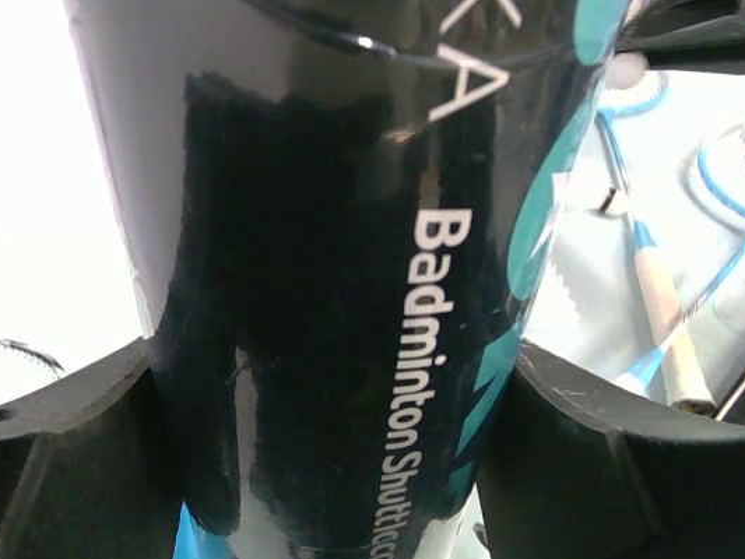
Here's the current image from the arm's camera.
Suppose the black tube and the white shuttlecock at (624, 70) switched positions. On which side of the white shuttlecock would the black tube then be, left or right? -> right
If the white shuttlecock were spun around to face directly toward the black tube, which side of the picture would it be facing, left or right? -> left
